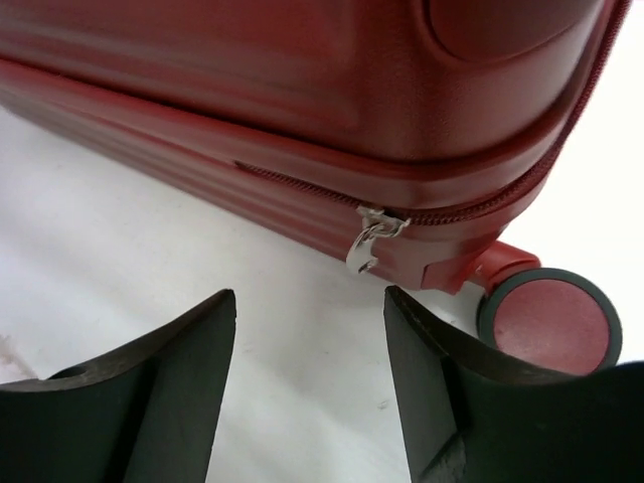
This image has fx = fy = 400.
Operator: Where along the depth axis is point <596, 211>, counting from the camera? (in mm)
Robot: approx. 234mm
Operator: Does the gap between the lens and point <191, 400> exceed 80mm? True or false?
Robot: true
Operator: Compute the depth of point <624, 103> in camera coordinates. (in mm)
Robot: approx. 258mm
